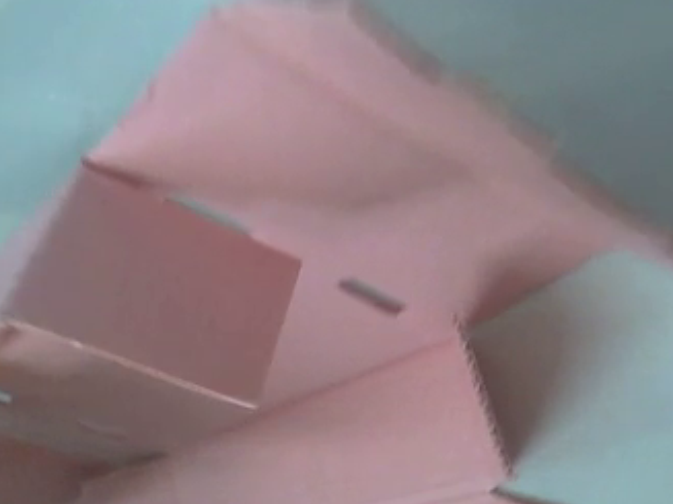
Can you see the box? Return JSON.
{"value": true}
